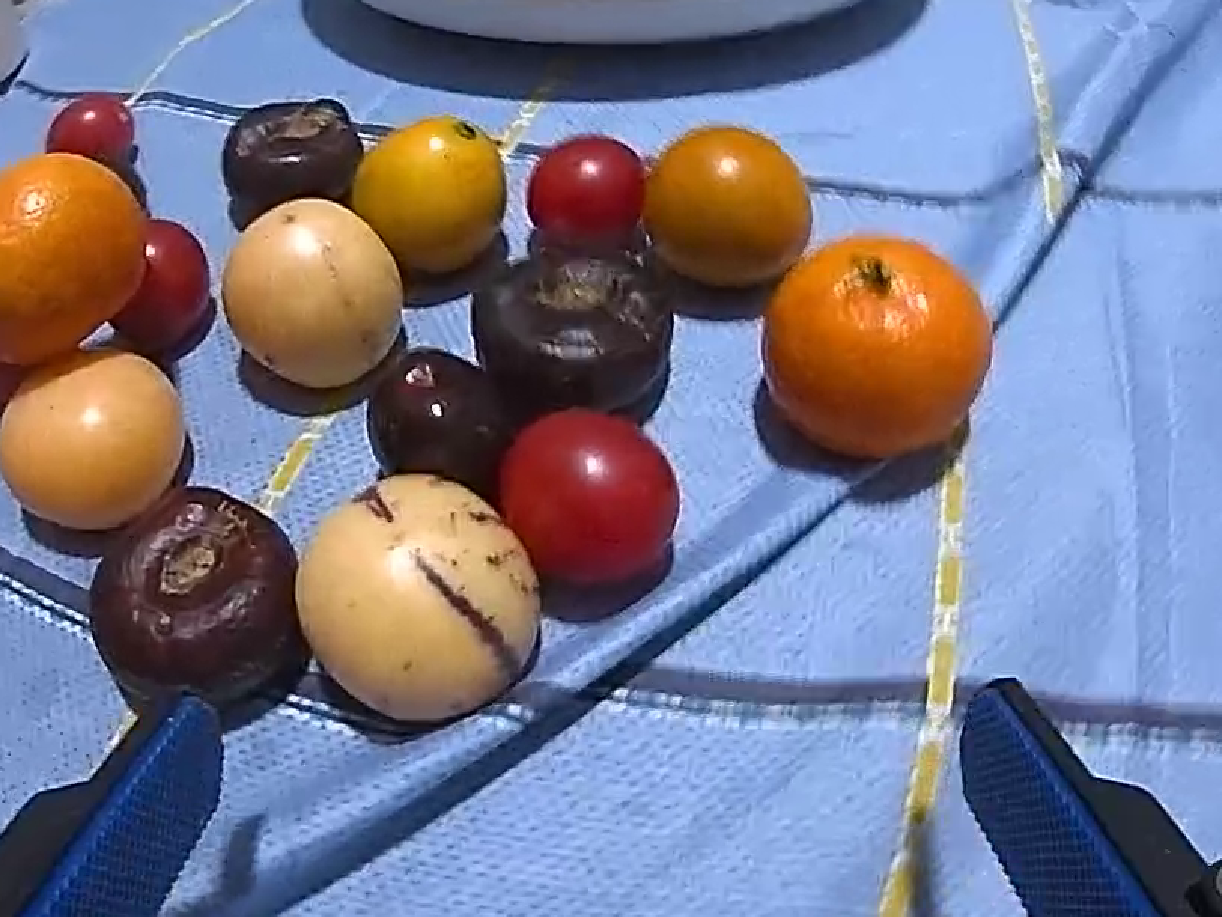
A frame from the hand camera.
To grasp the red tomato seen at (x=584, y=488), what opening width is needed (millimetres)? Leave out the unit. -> 30
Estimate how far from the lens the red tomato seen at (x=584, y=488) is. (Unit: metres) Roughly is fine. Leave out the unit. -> 0.15
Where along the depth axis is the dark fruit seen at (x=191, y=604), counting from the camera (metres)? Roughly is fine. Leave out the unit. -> 0.15
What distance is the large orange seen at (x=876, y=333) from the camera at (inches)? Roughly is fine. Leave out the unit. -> 6
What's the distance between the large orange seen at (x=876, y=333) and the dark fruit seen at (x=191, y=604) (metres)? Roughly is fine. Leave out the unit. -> 0.13
